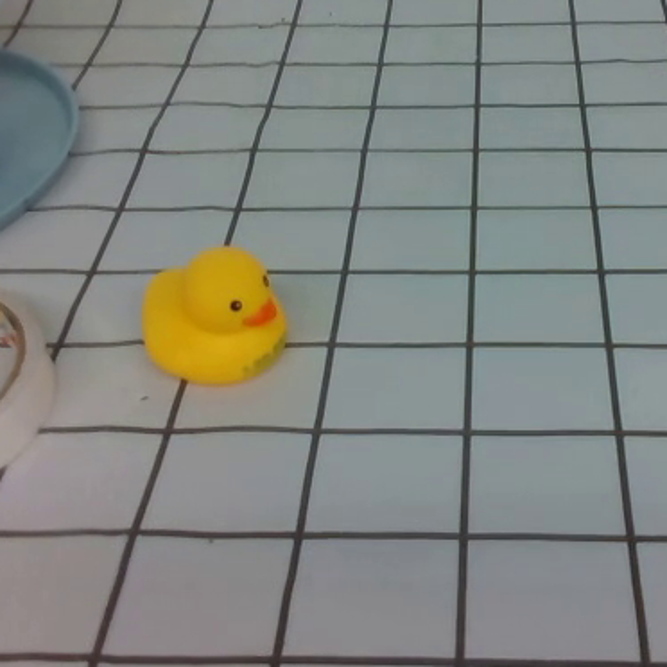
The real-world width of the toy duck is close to 3.9 centimeters.
